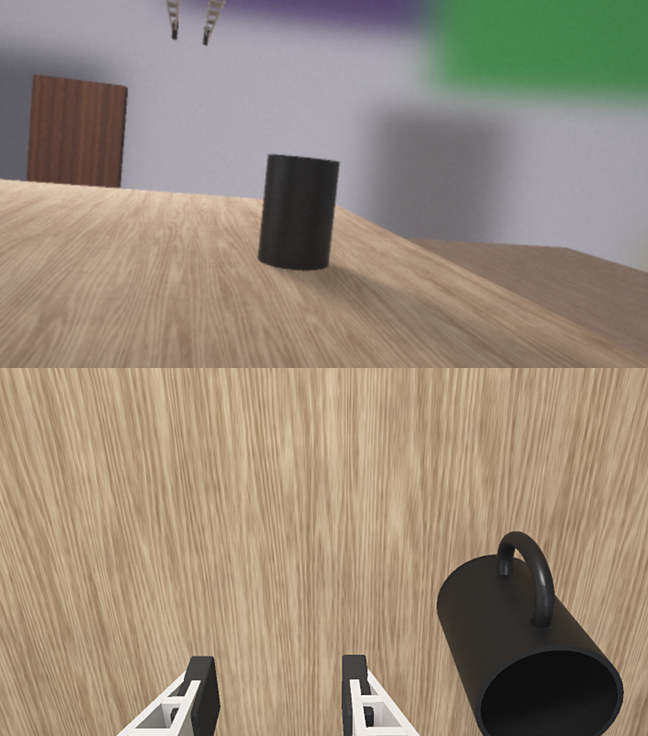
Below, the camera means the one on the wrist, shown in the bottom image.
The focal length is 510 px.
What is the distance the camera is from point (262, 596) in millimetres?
371

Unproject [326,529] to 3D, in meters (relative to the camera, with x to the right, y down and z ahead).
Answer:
(0.001, -0.015, 0.349)

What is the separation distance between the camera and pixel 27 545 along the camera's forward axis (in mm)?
356

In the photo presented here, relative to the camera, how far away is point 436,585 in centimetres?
36.5

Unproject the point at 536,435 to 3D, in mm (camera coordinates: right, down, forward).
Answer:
(132, -72, 322)

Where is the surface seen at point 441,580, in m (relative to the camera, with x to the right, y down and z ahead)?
(0.083, 0.020, 0.363)

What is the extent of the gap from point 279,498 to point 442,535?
11.3 cm

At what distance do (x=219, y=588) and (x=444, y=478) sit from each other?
17.5cm

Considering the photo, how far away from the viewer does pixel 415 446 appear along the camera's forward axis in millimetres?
325

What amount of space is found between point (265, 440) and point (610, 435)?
214 millimetres

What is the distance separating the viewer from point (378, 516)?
344 mm

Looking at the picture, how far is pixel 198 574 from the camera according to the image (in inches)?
14.32

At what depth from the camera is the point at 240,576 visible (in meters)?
0.36

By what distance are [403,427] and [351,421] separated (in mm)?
32

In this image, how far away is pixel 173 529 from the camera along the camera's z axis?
1.149 ft

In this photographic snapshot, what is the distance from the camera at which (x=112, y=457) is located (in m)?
0.33
